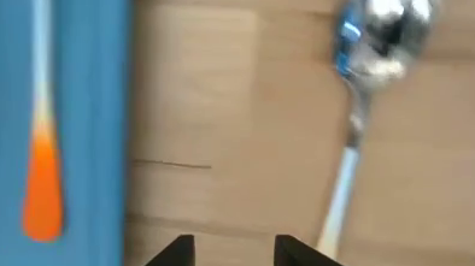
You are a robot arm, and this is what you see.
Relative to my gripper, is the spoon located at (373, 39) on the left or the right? Right.
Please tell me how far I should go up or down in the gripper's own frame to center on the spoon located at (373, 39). Up by 5.5 cm.
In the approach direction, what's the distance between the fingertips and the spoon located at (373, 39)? About 5.9 cm.
